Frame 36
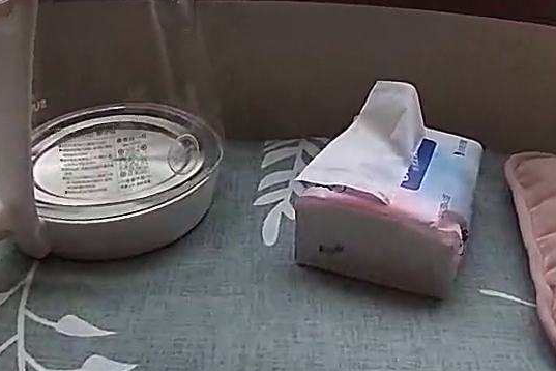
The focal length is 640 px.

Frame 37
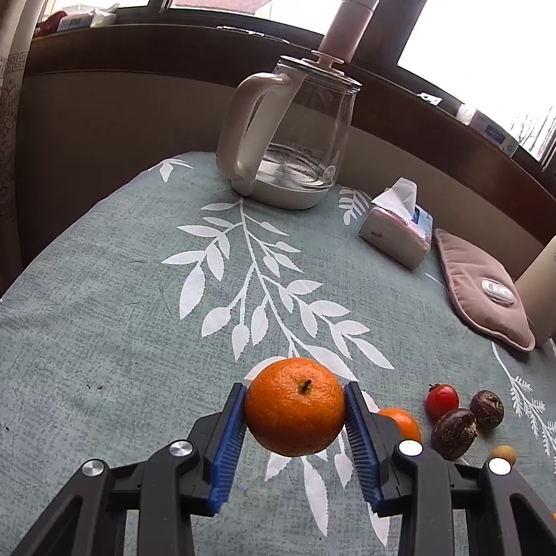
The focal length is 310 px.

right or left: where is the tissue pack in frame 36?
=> right
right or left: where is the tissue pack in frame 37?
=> right
